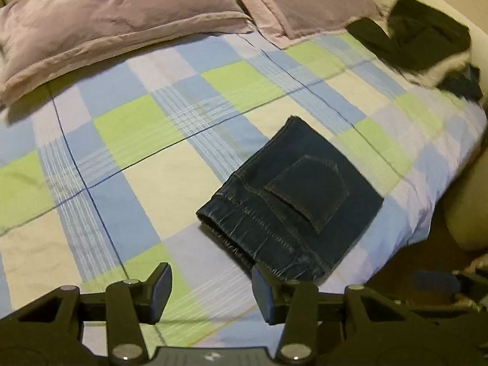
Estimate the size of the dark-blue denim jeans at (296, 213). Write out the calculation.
Actual size ≈ 23.6 cm
Opposite edges: (245, 161), (341, 259)
Size in the image = √((341 - 245)² + (259 - 161)²) = 137 px
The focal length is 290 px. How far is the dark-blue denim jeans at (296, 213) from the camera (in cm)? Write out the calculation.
Depth = focal length · actual size / size in the image = 290 · 23.6 / 137 = 50.0 cm
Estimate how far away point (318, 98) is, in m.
0.670
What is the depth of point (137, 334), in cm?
6.7
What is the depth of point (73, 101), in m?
0.623
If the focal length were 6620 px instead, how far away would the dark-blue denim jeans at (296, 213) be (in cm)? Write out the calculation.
Depth = focal length · actual size / size in the image = 6620 · 23.6 / 137 = 1140.4 cm
